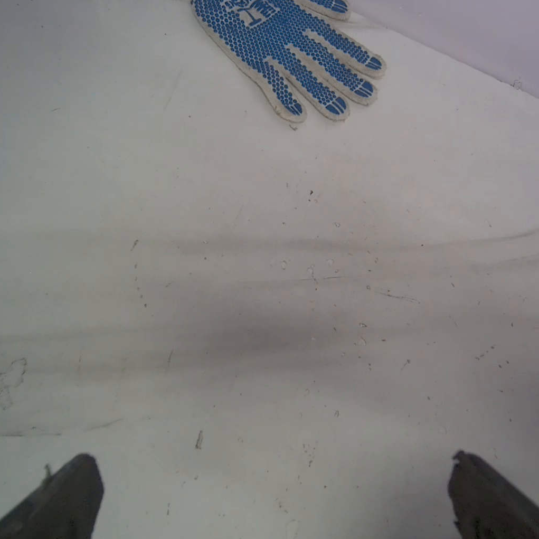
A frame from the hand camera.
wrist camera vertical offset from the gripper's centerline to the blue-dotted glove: up: 11.4 centimetres
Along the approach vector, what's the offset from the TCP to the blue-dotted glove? 30.9 centimetres
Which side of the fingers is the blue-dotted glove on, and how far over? right: 0.2 centimetres
